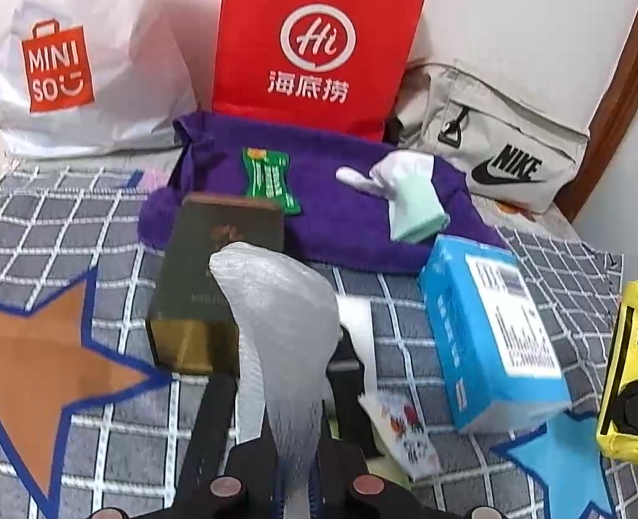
Prompt: How far does the camera sit from the black strap at 205,436 in centimeters? A rough figure will do.
Response: 21 centimeters

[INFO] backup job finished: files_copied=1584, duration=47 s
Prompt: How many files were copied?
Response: 1584 files

Prompt: Let me know the depth of the purple towel at 348,218. Use centimeters. A rough figure will do.
Response: 39 centimeters

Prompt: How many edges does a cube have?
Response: A cube has 12 edges.

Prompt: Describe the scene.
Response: A gripper reaches over a grey checked cover decorated with stars, with a translucent whitish item in front of it. A purple cloth, a dark box, a blue carton and a small green packet lie around it. A white Miniso bag, a red paper bag and a pale Nike bag stand at the back.

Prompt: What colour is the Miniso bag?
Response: The Miniso bag is white with a red logo.

Prompt: What distance is the blue tissue pack at 491,333 from the camera at in centimeters? A rough figure will do.
Response: 25 centimeters

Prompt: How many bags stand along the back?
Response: There are three bags along the back.

